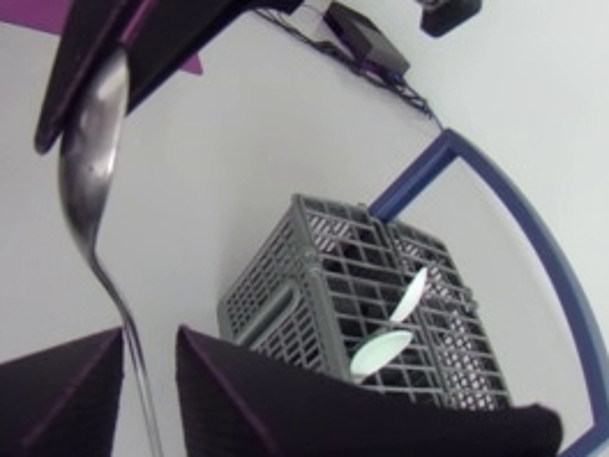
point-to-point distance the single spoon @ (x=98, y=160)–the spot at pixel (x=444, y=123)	1061 millimeters
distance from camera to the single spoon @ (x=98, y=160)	82 millimeters
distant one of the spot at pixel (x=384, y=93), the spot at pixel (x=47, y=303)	the spot at pixel (x=384, y=93)
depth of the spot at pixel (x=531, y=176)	873 millimeters
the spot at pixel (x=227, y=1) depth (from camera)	89 millimeters
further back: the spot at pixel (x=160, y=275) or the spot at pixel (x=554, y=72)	the spot at pixel (x=554, y=72)
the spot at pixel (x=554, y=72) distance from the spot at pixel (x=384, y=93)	353 millimeters
